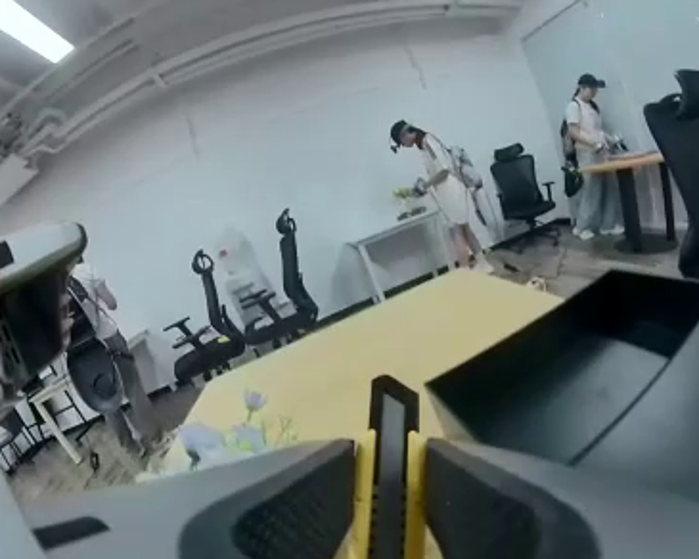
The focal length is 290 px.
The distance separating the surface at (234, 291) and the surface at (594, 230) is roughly 3.48 metres.
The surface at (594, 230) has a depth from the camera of 2.23 metres.
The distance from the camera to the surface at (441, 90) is 2.67 metres.
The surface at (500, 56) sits 2.60 metres from the camera.
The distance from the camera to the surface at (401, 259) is 2.97 metres.
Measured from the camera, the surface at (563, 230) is 2.76 metres away.
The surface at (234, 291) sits 2.56 metres from the camera.
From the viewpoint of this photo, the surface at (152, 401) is 2.80 metres away.
